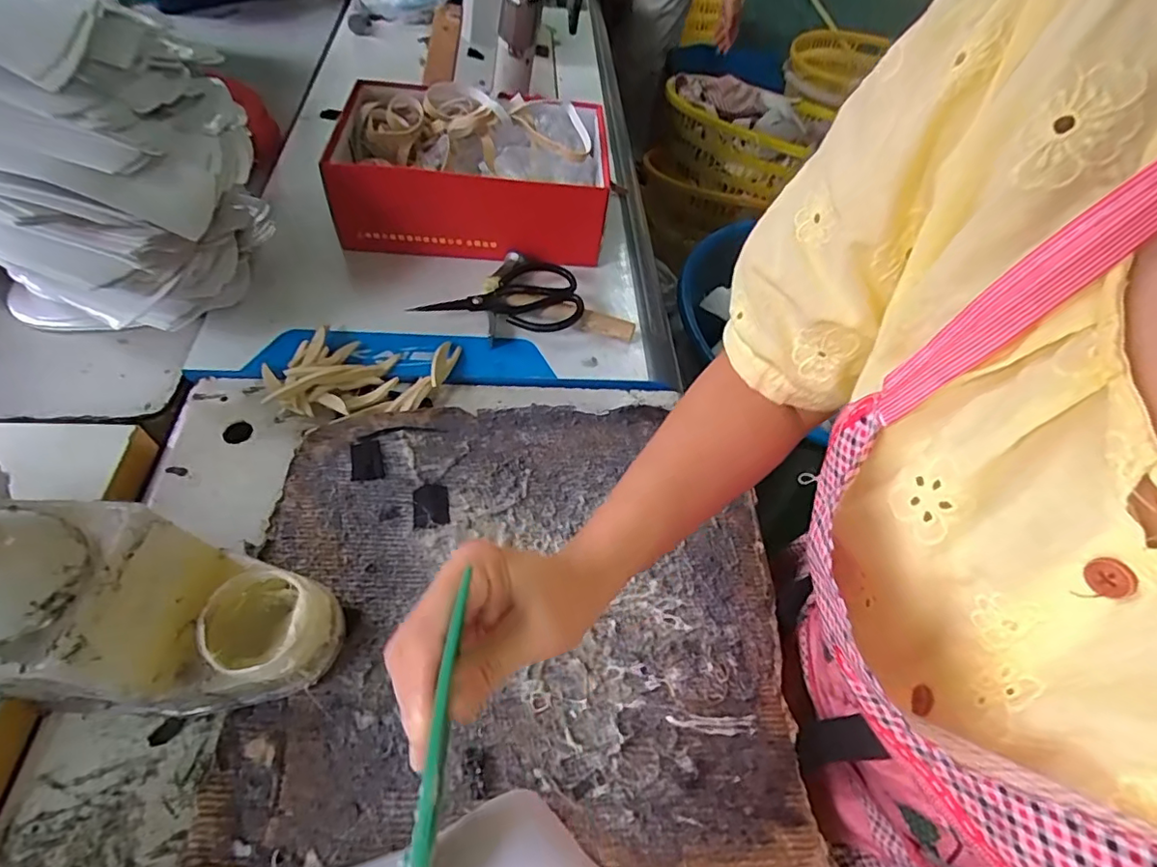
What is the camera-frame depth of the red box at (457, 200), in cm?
69.7
